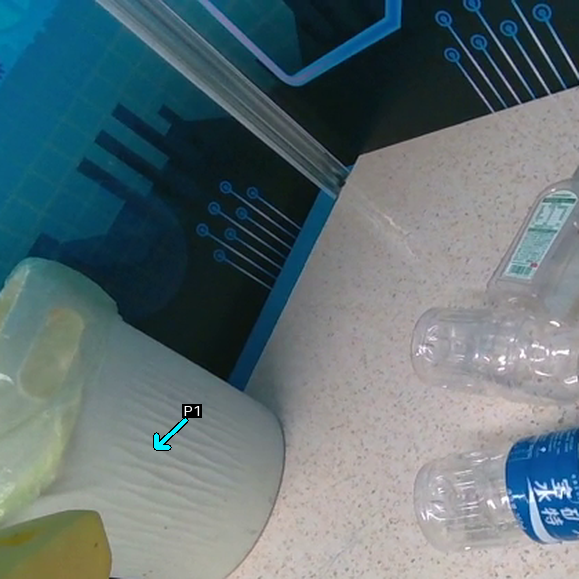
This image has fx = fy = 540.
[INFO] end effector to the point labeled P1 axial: 313 mm
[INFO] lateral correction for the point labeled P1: Left
